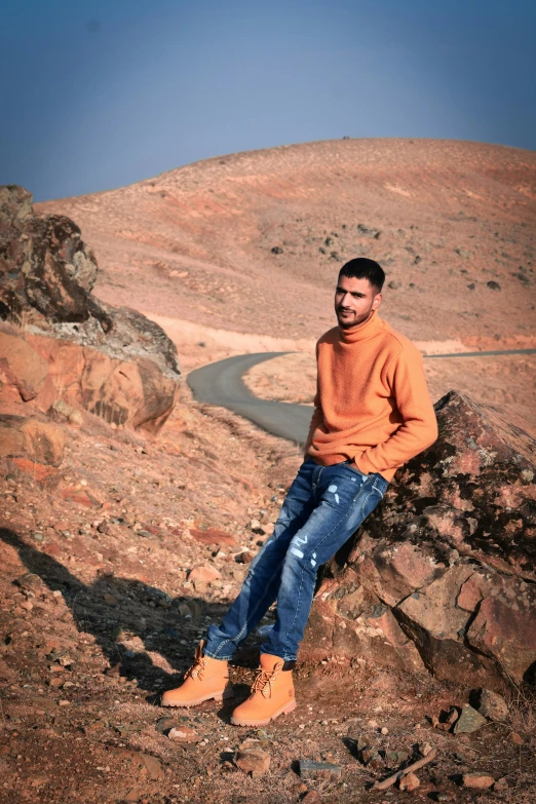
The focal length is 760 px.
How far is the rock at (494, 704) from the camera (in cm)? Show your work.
Edge pixels: (493, 691), (493, 721)
True span: about 17.0 cm
Span in the image = 721 - 691 = 30 px
Depth = focal length * true span / span in the image = 760 * 17.0 / 30 = 430.7 cm
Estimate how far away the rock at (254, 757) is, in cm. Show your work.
Edge pixels: (253, 738), (253, 777)
True span: about 19.8 cm
Span in the image = 777 - 738 = 39 px
Depth = focal length * true span / span in the image = 760 * 19.8 / 39 = 385.8 cm
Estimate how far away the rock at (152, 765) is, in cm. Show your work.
Edge pixels: (143, 753), (159, 780)
True span: about 15.4 cm
Span in the image = sqrt((159 - 143)^2 + (780 - 753)^2) = 31 px
Depth = focal length * true span / span in the image = 760 * 15.4 / 31 = 377.5 cm
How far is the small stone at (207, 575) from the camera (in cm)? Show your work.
Edge pixels: (188, 574), (221, 577)
True span: about 34.2 cm
Span in the image = sqrt((221 - 188)^2 + (577 - 574)^2) = 33 px
Depth = focal length * true span / span in the image = 760 * 34.2 / 33 = 787.6 cm
